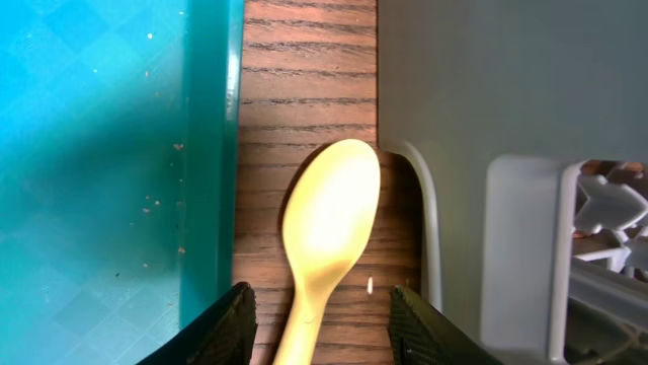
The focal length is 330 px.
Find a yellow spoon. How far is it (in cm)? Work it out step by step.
Position in the image: (329, 214)
Endpoints: (284, 242), (353, 263)
Span in the image = √((353 - 284)² + (263 - 242)²) = 72 px
Real span ≈ 2.6 cm
Depth = focal length · real span / span in the image = 330 · 2.6 / 72 = 11.9 cm
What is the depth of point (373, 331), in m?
0.138
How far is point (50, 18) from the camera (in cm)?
9.4
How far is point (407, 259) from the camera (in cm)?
13.8
